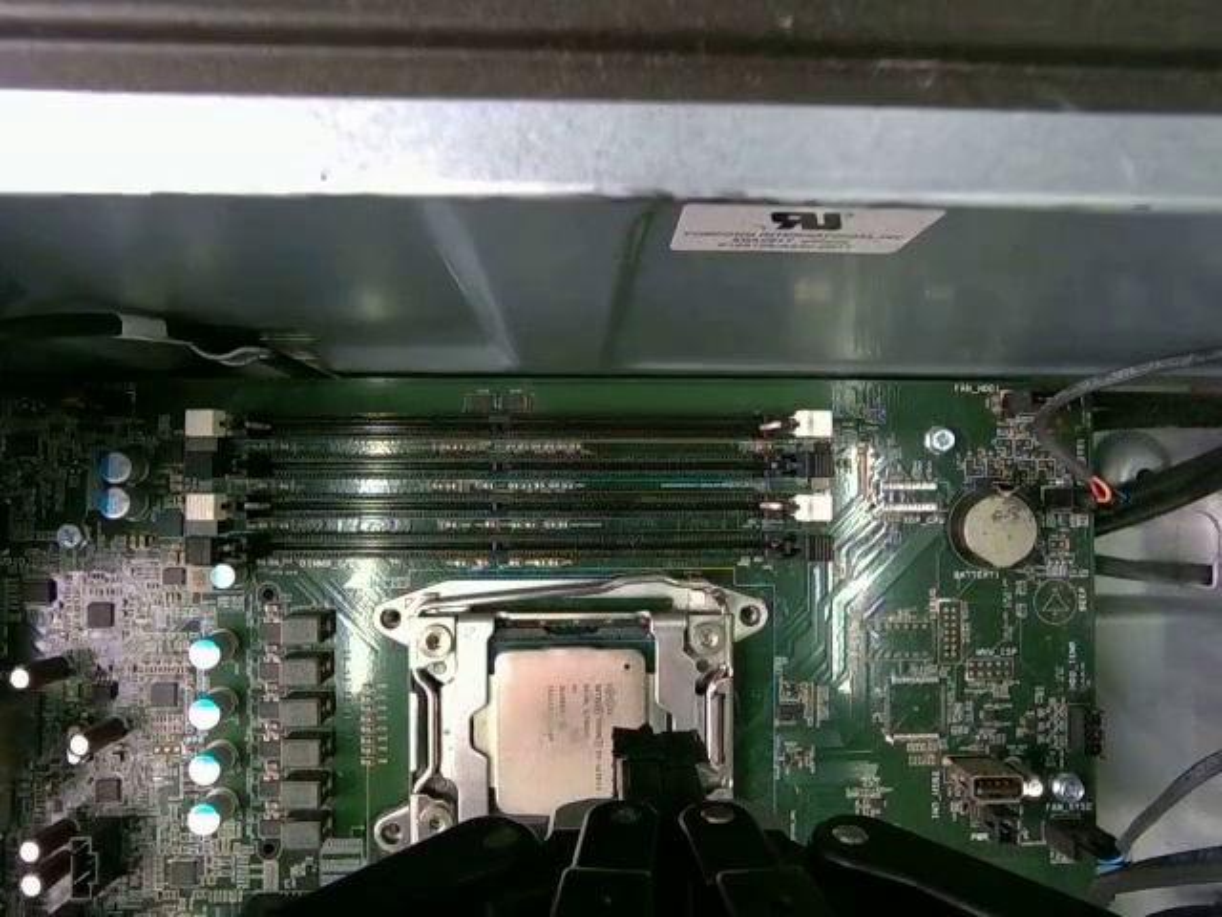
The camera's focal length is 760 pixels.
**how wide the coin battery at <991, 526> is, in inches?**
0.9 in

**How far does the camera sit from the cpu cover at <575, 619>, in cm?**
19.5 cm

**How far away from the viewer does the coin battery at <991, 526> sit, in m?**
0.198 m

